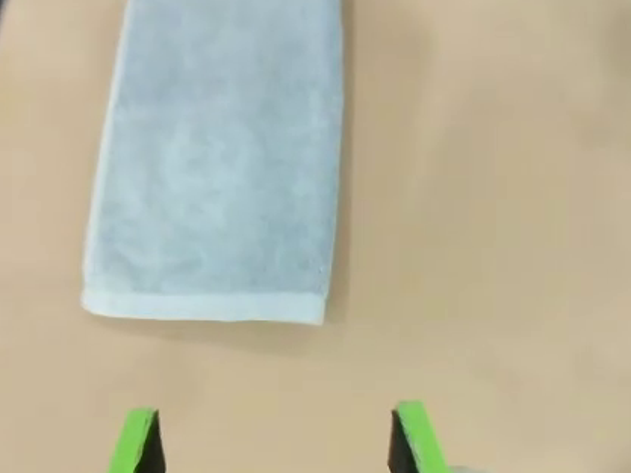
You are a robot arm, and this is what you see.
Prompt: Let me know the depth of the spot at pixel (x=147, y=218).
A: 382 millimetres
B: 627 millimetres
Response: A: 382 millimetres

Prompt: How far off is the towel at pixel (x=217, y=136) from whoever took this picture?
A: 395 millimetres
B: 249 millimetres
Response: A: 395 millimetres

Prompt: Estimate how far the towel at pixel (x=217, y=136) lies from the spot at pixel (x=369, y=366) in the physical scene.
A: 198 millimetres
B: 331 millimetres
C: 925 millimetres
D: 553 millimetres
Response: A: 198 millimetres

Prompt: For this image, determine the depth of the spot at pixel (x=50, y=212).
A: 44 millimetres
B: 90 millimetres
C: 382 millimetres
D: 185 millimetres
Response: C: 382 millimetres

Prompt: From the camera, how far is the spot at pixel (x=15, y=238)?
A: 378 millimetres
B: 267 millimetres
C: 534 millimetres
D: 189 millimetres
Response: A: 378 millimetres

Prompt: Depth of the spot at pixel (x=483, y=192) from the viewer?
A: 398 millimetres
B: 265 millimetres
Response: A: 398 millimetres

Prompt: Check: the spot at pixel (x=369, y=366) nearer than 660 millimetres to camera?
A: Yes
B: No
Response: A: Yes

